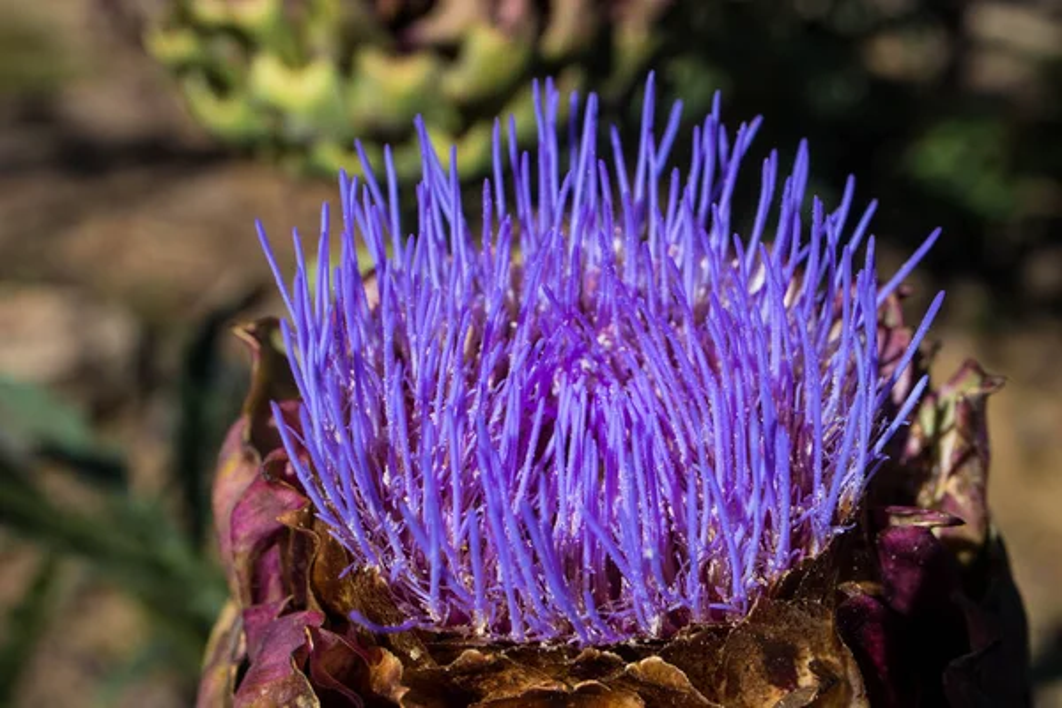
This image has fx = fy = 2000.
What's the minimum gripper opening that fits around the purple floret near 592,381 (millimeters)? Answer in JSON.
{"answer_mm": 72}

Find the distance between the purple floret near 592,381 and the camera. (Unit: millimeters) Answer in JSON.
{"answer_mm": 229}

